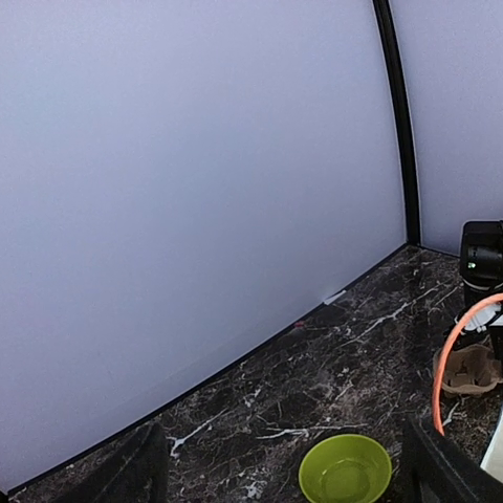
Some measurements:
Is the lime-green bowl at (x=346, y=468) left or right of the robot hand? Right.
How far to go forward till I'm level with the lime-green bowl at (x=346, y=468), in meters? Approximately 0.196 meters.
